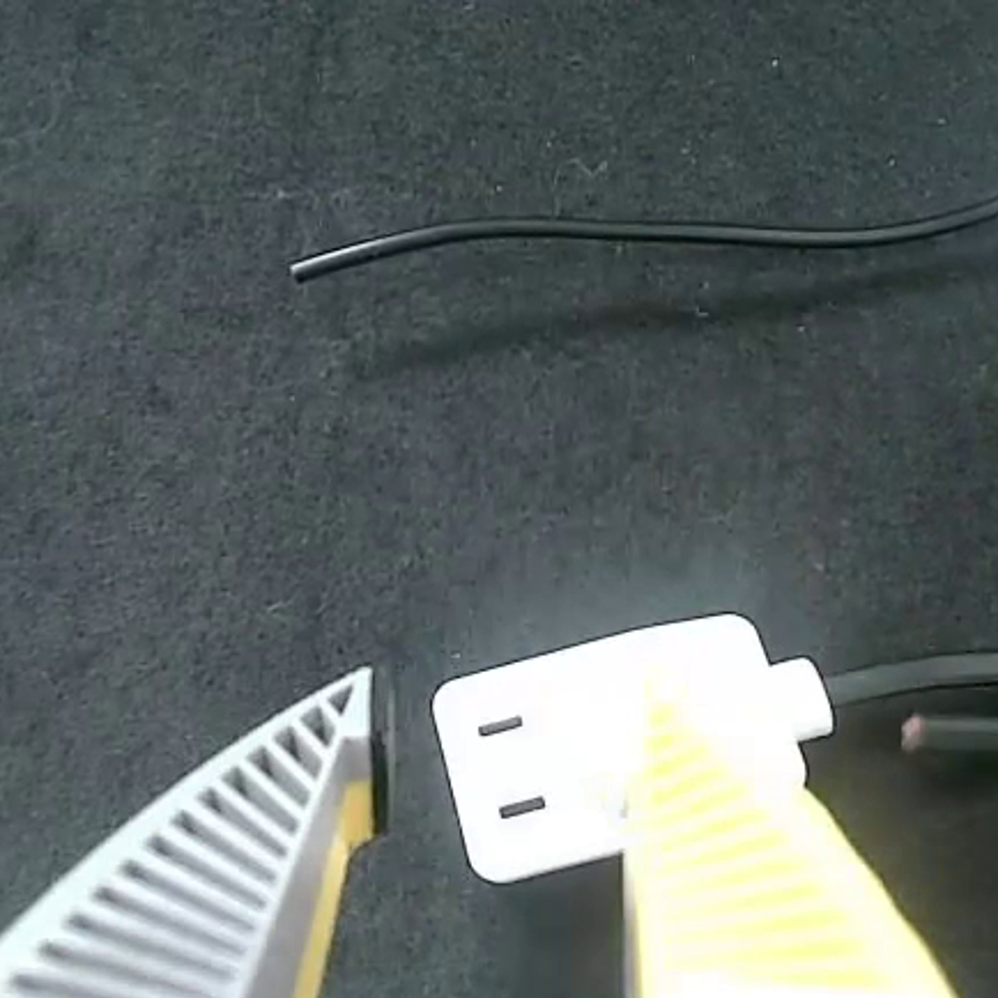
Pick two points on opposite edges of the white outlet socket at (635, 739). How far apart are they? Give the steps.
True size ≈ 5.0 cm
Edge pixels: (451, 789), (824, 689)
Size in the image = √((824 - 451)² + (789 - 689)²) = 386 px
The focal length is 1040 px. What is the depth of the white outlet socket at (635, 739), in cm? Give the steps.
Depth = focal length · true size / size in the image = 1040 · 5.0 / 386 = 13.5 cm
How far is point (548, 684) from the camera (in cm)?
14.3
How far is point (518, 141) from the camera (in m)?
0.200
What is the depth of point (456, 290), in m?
0.192
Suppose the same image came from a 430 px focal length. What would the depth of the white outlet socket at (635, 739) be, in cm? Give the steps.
Depth = focal length · true size / size in the image = 430 · 5.0 / 386 = 5.6 cm
